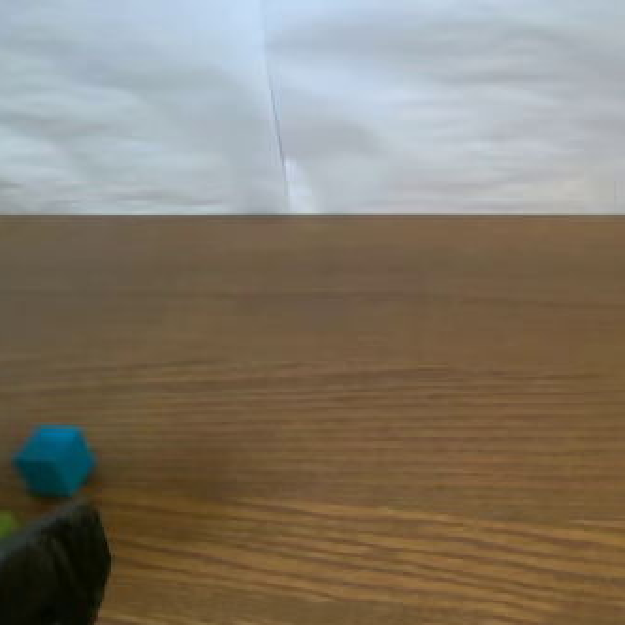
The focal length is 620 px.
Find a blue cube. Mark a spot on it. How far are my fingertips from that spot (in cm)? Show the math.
Where the fingertips would meet: pixel (402, 535), depth ~ 9.9 cm
Blue cube: pixel (53, 460), depth ~ 33.1 cm
Forward = object depth - fingertip depth = 33.1 - 9.9 = 23.2 cm
Right of the fingertips ~ -18.7 cm
Down from the fingertips ~ 3.1 cm
Distance = sqrt(forward**2 + right**2 + down**2) = sqrt(23.2**2 + (-18.7)**2 + 3.1**2) = 30.0 cm
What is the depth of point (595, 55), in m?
0.53
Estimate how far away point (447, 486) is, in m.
0.33
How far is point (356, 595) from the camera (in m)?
0.28
